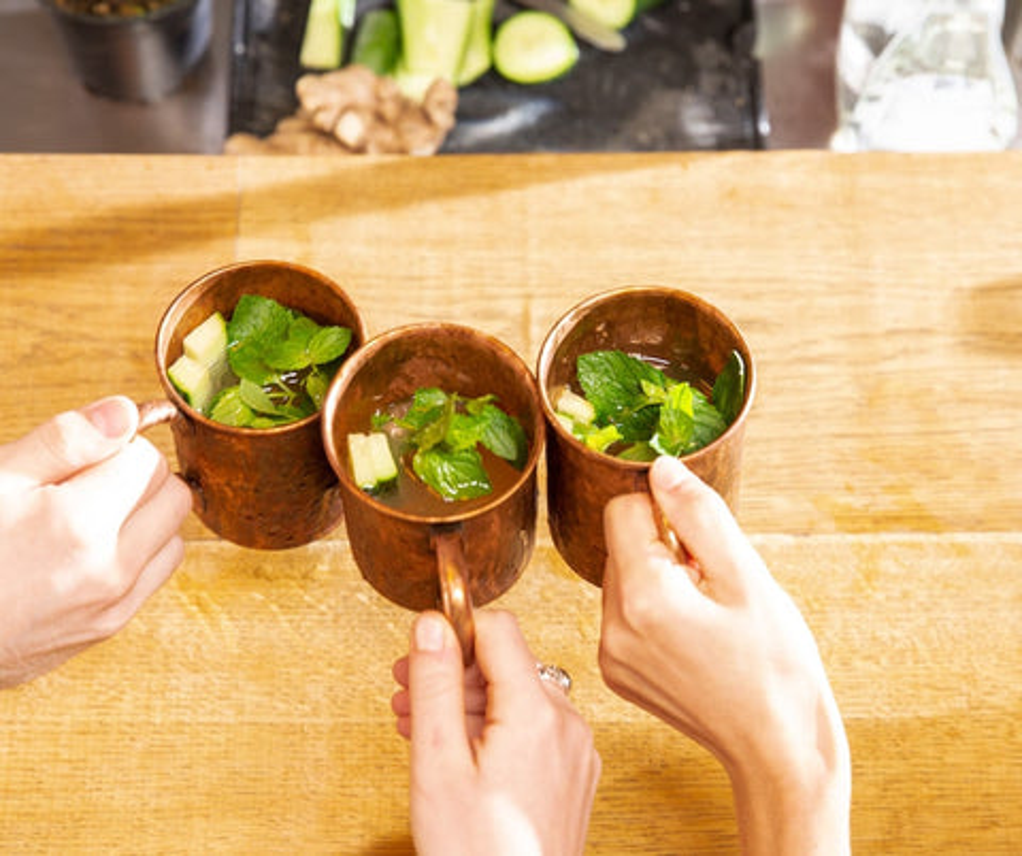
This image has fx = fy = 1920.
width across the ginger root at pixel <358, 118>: 51 mm
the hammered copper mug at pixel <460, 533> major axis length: 124 mm
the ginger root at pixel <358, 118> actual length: 137 mm
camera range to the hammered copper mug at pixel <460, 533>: 677 mm
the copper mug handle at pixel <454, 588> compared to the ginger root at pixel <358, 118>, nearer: The copper mug handle
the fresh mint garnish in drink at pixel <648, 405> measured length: 69 mm
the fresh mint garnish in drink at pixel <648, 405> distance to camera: 716 mm
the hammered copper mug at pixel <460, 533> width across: 73 mm
